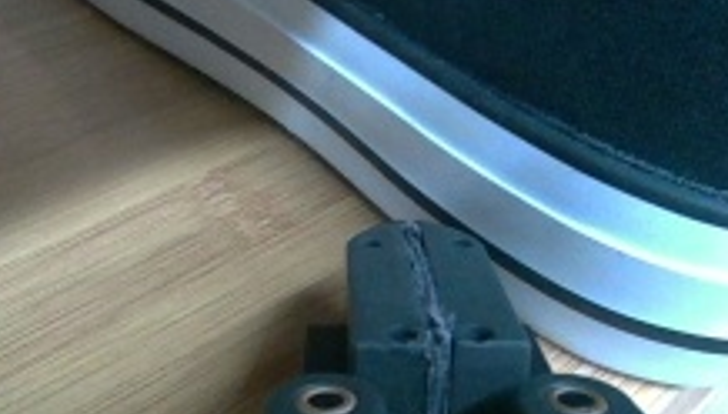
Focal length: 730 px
[request] Looking at this photo, is point (118,178) or point (606,252) farther from where the picture was taken?
[reply] point (118,178)
[request] need distance point (182,75) to point (606,252)
[reply] ~3.8 inches
[request] depth from camera for point (699,315)
[reply] ~3.8 inches
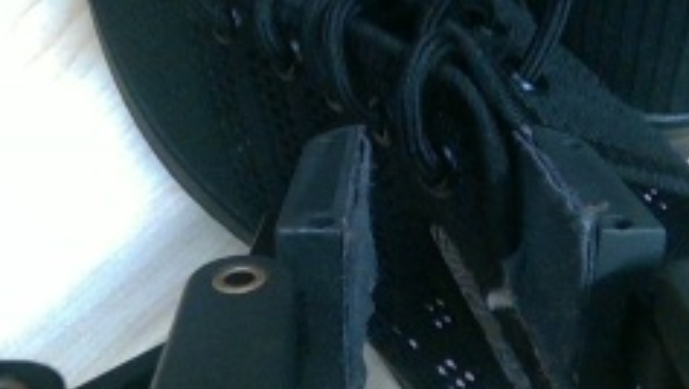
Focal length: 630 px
[request] Looking at this photo, is point (338,161) or point (213,114) farther from where the picture was taken?
[reply] point (213,114)
[request] need distance point (184,230) to point (213,114)
[reply] ~2.0 inches
[request] depth from camera for point (248,103)
[reply] ~6.1 inches
